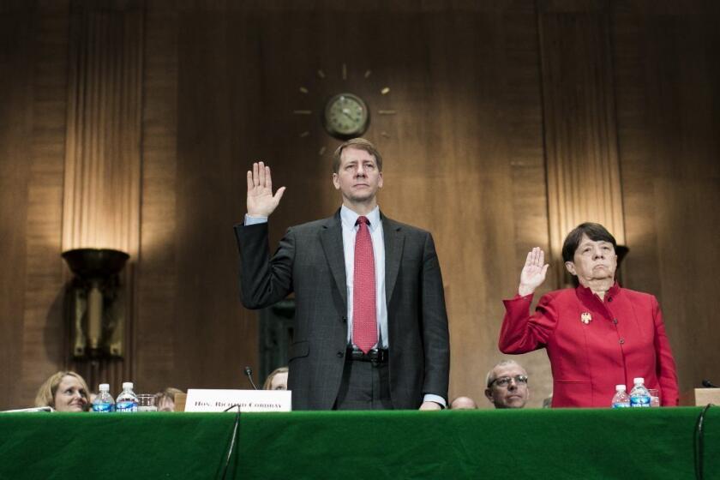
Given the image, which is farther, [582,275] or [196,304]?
[196,304]

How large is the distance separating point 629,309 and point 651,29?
17.6 ft

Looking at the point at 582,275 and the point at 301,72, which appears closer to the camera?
the point at 582,275

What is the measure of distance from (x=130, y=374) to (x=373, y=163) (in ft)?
14.9

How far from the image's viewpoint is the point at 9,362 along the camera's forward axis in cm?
743

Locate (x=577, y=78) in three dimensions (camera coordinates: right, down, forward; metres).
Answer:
(1.74, -1.30, 8.09)

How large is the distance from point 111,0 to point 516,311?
5805 millimetres

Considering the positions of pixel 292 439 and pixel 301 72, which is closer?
pixel 292 439

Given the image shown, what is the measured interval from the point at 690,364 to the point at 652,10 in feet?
9.54

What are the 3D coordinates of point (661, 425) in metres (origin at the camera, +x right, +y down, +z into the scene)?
(0.72, 0.44, 2.39)

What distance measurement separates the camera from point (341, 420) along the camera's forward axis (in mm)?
2373

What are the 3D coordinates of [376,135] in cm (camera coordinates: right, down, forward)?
(13, -83, 792)

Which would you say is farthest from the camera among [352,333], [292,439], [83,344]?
[83,344]

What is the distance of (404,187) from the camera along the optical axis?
7.86m

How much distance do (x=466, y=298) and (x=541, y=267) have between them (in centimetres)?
442

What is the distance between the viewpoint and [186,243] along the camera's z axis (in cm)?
769

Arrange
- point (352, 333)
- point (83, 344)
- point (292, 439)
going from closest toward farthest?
point (292, 439)
point (352, 333)
point (83, 344)

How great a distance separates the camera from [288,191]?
25.7 ft

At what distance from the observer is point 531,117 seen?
8.04m

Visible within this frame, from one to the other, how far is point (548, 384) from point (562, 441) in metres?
5.27

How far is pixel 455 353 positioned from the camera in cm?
763

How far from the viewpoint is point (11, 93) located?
25.9 feet

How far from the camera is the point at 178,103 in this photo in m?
7.90
